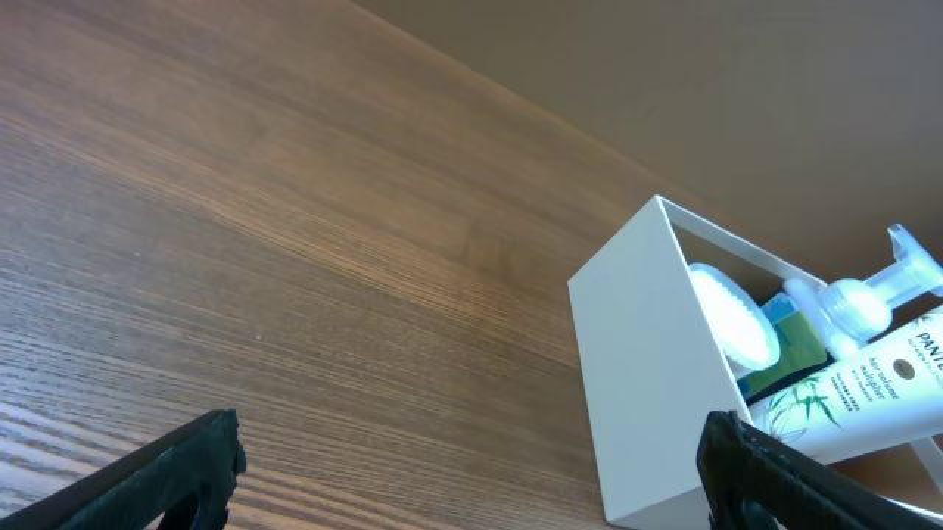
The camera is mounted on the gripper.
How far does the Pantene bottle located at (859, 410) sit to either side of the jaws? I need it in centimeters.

Should be 22.8 cm right.

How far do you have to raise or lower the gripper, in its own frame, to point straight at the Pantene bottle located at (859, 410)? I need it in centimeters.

Move 12.7 cm down.

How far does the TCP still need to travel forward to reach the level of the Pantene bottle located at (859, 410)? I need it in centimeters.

About 14.3 cm, forward only.

